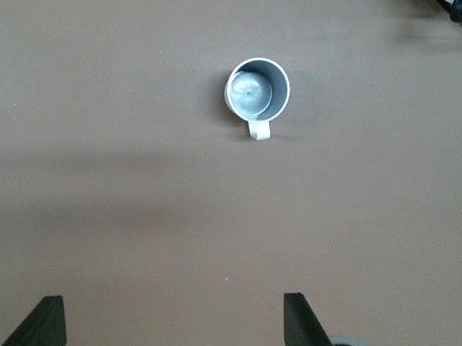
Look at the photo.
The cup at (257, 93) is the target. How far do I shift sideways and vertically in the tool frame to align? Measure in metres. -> 0.100 right and 0.120 up
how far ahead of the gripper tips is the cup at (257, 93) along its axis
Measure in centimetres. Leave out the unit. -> 41.5
